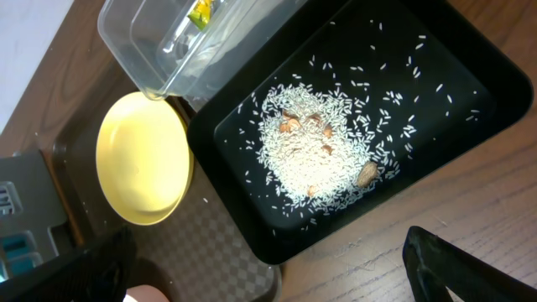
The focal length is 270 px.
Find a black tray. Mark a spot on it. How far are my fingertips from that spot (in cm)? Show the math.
Where the fingertips would meet: pixel (265, 249), depth ≈ 9.5 cm
Black tray: pixel (331, 32), depth ≈ 28.4 cm
Ahead = object depth - fingertip depth = 28.4 - 9.5 = 18.9 cm
Right of the fingertips ≈ 6.8 cm
Down from the fingertips ≈ -15.8 cm
Distance = √(ahead² + right² + down²) = √(18.9² + 6.8² + (-15.8)²) = 25.6 cm
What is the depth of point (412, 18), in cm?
25.1
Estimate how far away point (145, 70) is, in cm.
28.7
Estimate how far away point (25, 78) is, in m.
0.536
